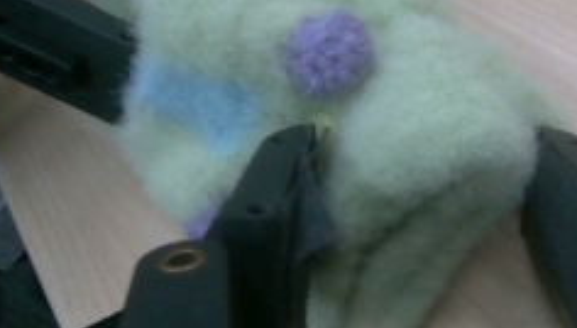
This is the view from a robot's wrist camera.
1. Find the depth of the surface at (x=309, y=175). Answer in millimetres. No need to be exact.
83 millimeters
2. Find the depth of the surface at (x=414, y=62). Answer in millimetres. No need to be exact.
88 millimeters
3. Find the depth of the surface at (x=407, y=130). Answer in millimetres. No need to be exact.
79 millimeters
4. Find the depth of the surface at (x=275, y=182). Answer in millimetres. No need to be exact.
76 millimeters
